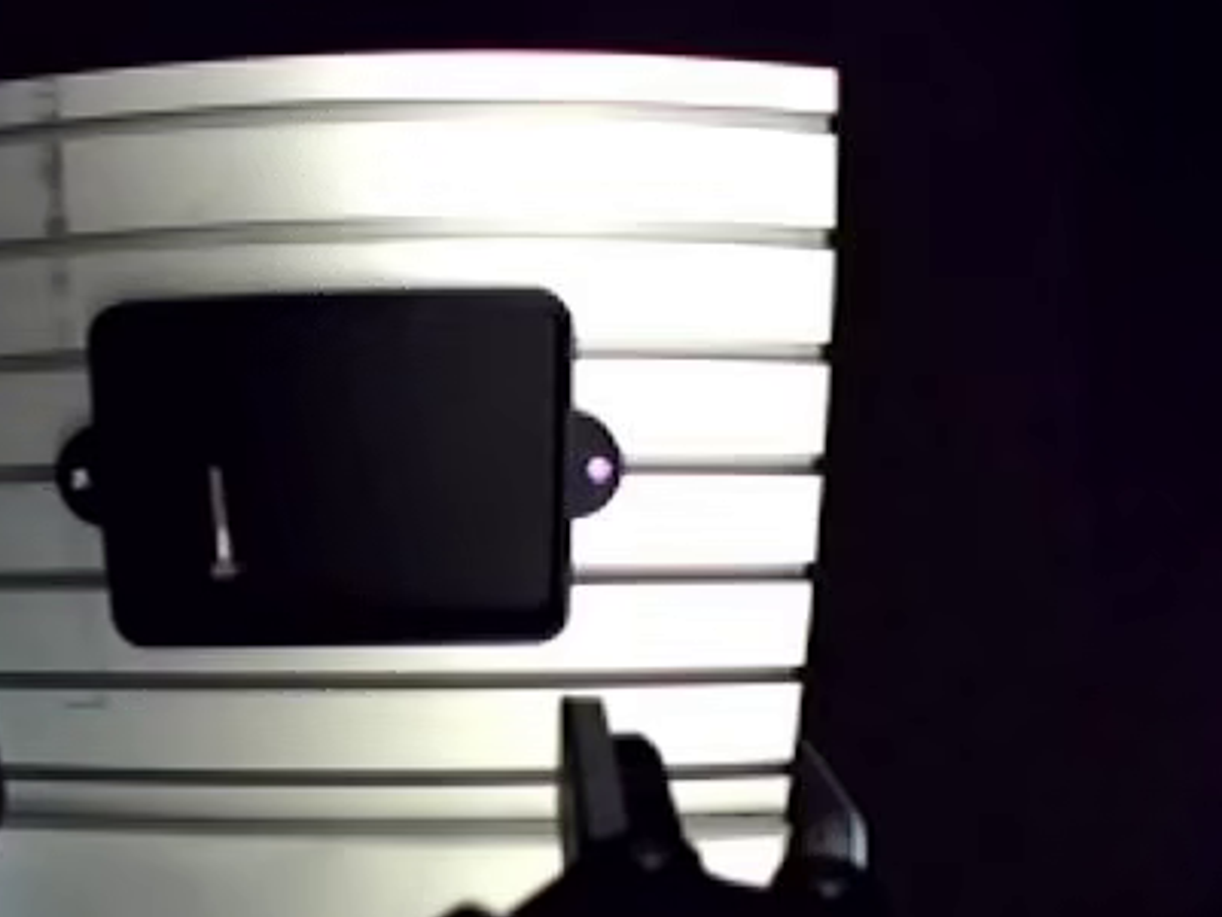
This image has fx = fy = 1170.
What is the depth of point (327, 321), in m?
0.467
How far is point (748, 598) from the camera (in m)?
0.519
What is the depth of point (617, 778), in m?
0.143
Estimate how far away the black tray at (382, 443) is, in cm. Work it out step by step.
Real size ≈ 15.0 cm
Edges: (334, 294), (338, 644)
Apparent size = √((338 - 334)² + (644 - 294)²) = 350 px
Depth = focal length × real size / apparent size = 1170 × 15.0 / 350 = 50.1 cm
